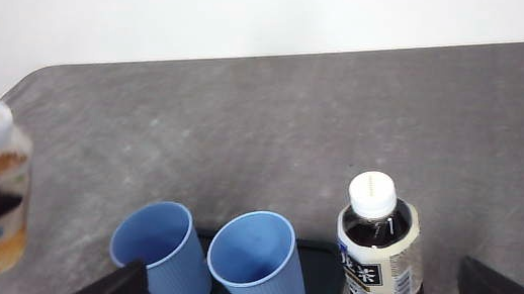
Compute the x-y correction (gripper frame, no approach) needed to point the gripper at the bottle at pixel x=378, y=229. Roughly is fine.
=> The gripper should go 5 cm to the right and 8 cm down.
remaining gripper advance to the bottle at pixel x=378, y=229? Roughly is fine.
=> 17 cm ahead.
